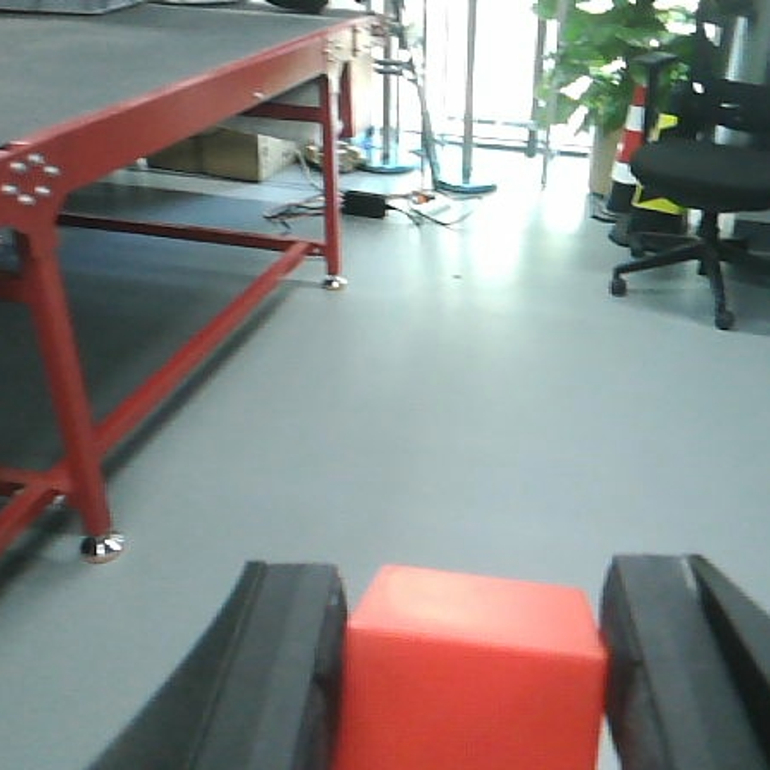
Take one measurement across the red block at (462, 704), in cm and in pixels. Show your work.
Real span ≈ 3.0 cm
Edges: (344, 693), (600, 717)
Span in pixels = √((600 - 344)² + (717 - 693)²) = 257 px
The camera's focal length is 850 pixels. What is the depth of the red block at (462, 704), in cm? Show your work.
Depth = focal length · real span / span in pixels = 850 · 3.0 / 257 = 9.9 cm
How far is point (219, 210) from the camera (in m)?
3.342
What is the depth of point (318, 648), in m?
0.092
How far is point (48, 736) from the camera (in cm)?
126.1
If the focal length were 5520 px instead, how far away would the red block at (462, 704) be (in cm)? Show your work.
Depth = focal length · real span / span in pixels = 5520 · 3.0 / 257 = 64.4 cm
